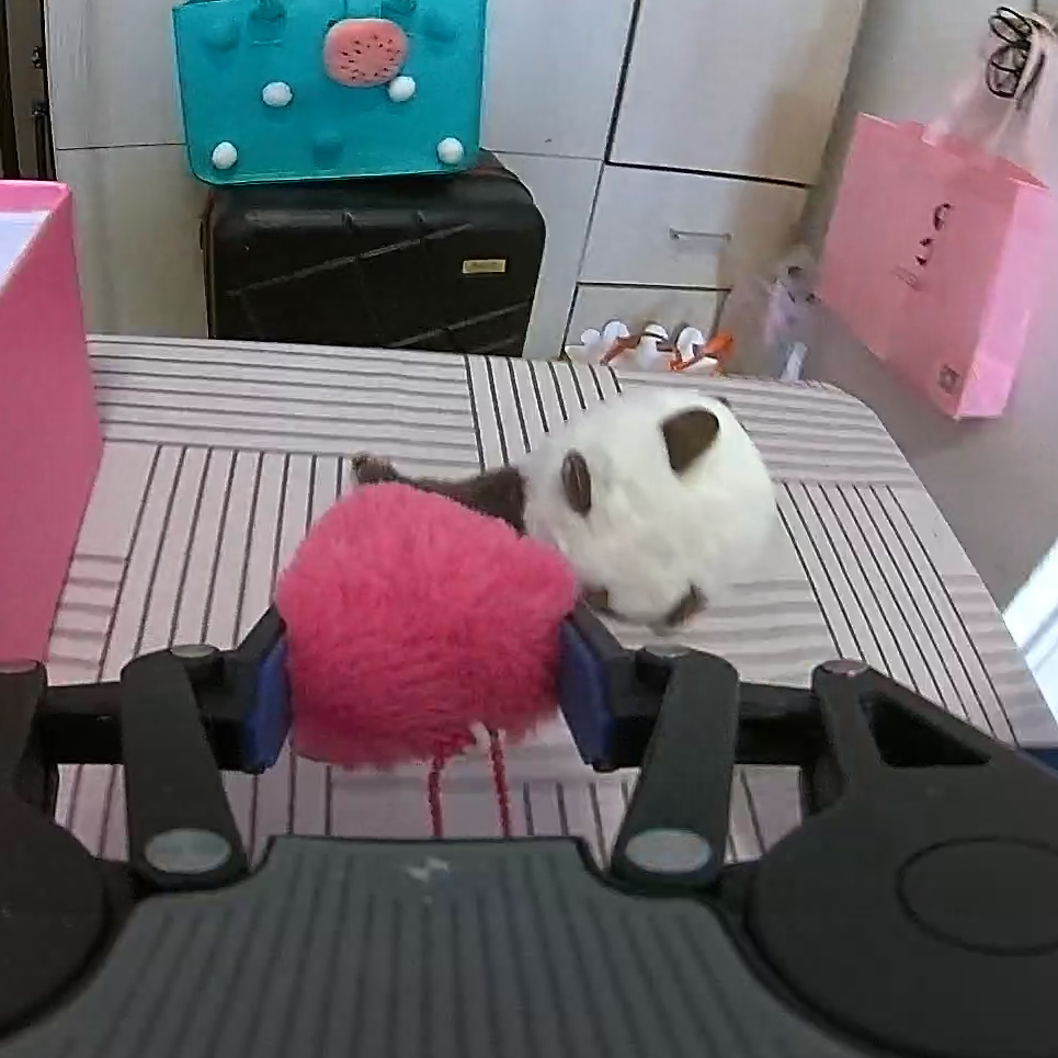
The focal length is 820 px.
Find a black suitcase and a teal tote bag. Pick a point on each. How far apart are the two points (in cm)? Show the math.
Black suitcase: at (375, 262), depth ≈ 81.5 cm
Teal tote bag: at (331, 78), depth ≈ 73.6 cm
Offset in the image plane ≈ 17.4 cm
Depth offset = 81.5 − 73.6 = 7.9 cm
Distance = √(offset in the image plane² + depth offset²) = √(17.4² + 7.9²) = 19.1 cm
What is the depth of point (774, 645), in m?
0.269
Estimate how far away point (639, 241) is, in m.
1.118
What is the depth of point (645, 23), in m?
0.909
